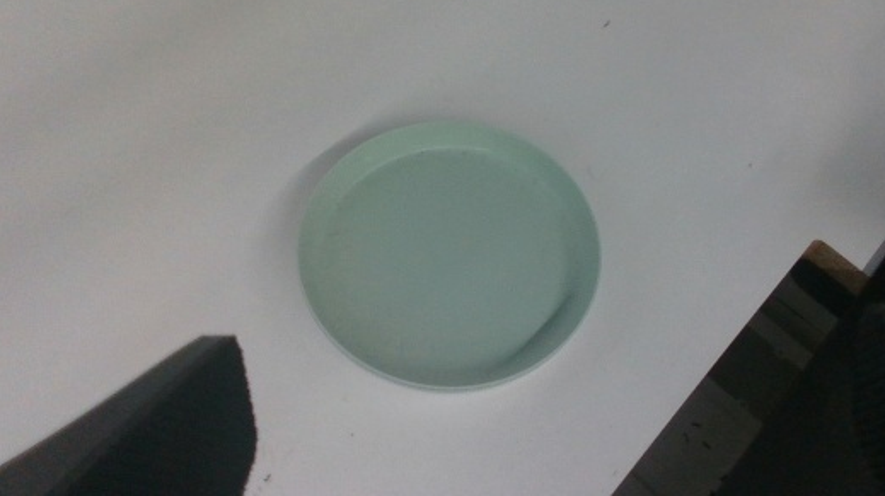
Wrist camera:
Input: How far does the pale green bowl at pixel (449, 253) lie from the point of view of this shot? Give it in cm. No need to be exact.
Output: 50
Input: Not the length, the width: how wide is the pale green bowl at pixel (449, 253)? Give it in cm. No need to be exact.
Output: 19
